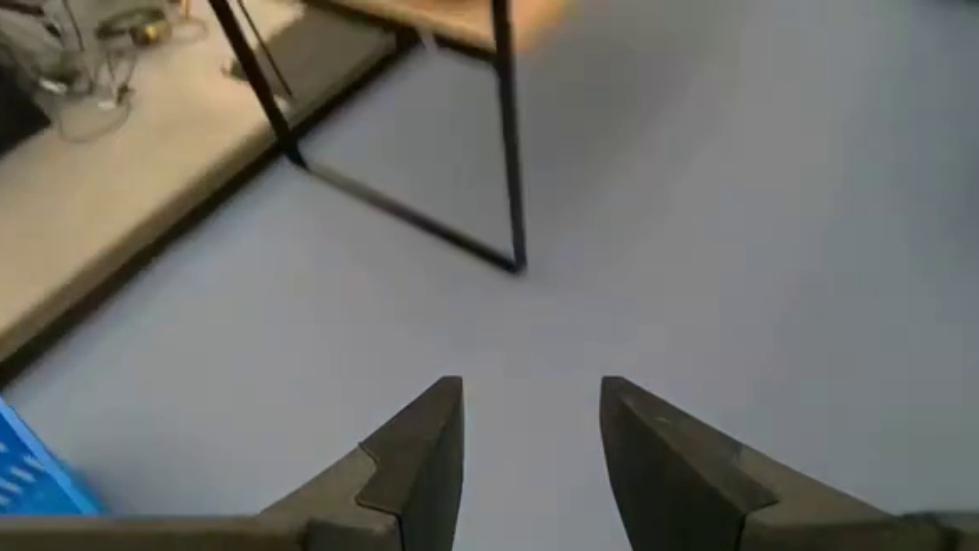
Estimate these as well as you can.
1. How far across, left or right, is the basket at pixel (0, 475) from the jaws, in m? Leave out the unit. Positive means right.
-0.248
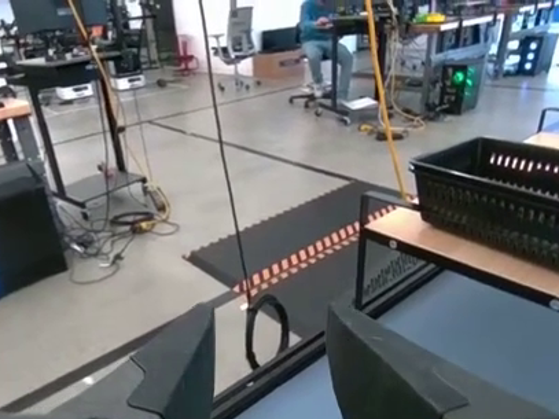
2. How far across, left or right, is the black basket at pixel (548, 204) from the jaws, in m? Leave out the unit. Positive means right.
+0.199
